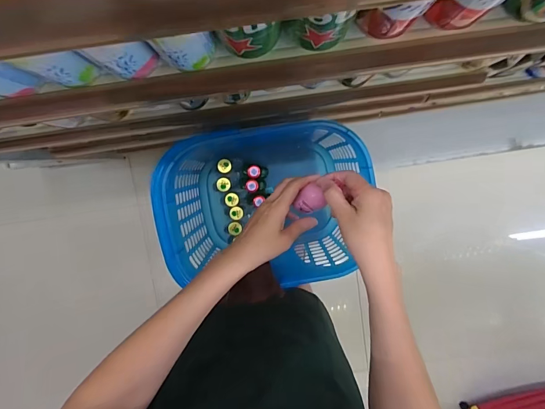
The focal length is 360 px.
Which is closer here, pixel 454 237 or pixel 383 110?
pixel 383 110

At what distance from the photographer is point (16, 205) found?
5.034 feet

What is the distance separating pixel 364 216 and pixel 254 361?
0.944 ft

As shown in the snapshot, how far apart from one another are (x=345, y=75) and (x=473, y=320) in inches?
67.88

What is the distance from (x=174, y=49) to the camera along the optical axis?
0.989 feet

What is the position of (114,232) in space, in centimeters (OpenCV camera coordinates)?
(-84.6, 14.8, 192.5)

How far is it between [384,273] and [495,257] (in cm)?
158.5

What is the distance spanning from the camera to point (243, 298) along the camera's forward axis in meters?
0.681

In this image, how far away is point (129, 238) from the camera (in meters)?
2.014

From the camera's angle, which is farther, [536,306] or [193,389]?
[536,306]

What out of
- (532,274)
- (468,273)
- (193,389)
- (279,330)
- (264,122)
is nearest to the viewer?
(193,389)

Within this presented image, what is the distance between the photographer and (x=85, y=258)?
1.856 m

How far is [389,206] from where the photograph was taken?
0.417 metres

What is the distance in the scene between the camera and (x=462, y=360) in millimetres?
1845

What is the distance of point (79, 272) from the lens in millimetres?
1854

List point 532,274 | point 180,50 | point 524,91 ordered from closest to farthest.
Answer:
point 180,50 < point 524,91 < point 532,274

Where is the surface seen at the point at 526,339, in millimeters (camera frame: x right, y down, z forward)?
(1125, 597, 1590)

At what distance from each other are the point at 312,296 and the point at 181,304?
1.676 feet

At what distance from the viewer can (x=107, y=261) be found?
1945 mm

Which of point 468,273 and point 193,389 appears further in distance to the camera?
point 468,273

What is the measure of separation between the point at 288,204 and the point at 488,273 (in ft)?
5.371

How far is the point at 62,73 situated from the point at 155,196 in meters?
0.340

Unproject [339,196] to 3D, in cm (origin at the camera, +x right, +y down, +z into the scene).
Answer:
(7.8, -0.9, 41.8)
